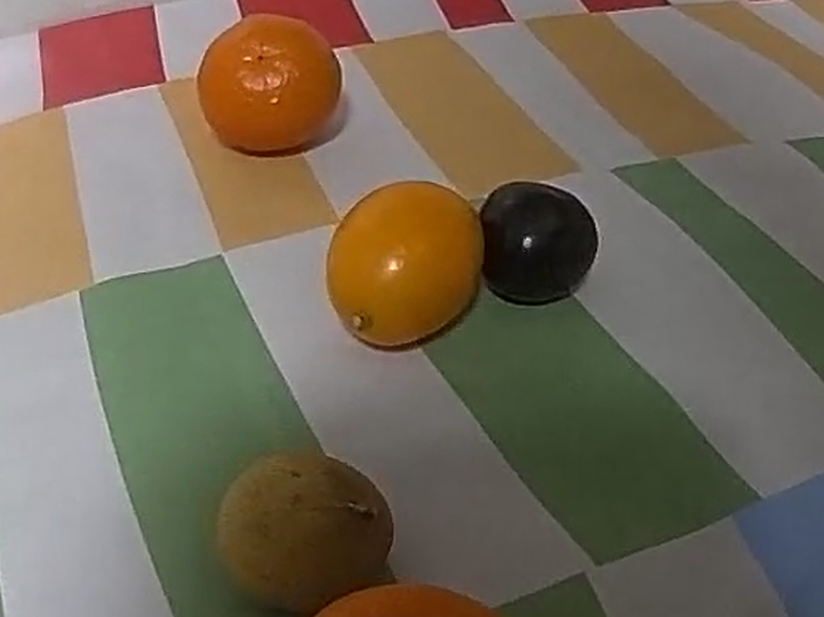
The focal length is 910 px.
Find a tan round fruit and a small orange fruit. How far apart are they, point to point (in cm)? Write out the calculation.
Tan round fruit: at (307, 527), depth ≈ 13.6 cm
Small orange fruit: at (266, 81), depth ≈ 23.3 cm
Gap in the image plane ≈ 11.2 cm
Depth gap = 23.3 - 13.6 = 9.7 cm
Straight-line distance = √(gap in the image plane² + depth gap²) = √(11.2² + 9.7²) = 14.8 cm
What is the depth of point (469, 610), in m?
0.115
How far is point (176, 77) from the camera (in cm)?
29.2
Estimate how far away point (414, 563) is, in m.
0.156
